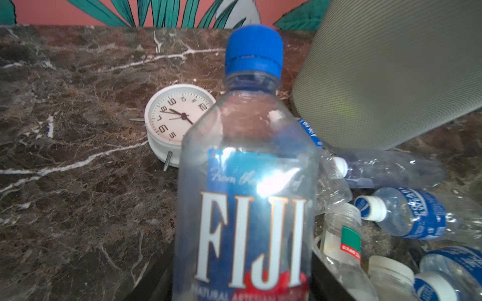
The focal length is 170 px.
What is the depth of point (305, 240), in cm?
6.2
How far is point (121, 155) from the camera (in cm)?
24.8
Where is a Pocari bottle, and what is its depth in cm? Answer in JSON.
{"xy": [412, 213], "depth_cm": 20.9}
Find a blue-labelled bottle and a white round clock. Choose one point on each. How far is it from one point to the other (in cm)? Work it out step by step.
Blue-labelled bottle: pixel (374, 168), depth: about 24.4 cm
White round clock: pixel (179, 103), depth: about 25.2 cm
Gap in the image plane: about 29.7 cm
Depth gap = 25.2 - 24.4 = 0.8 cm
Straight-line distance = sqrt(gap in the image plane^2 + depth gap^2) = sqrt(29.7^2 + 0.8^2) = 29.7 cm
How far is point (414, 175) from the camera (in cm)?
25.2
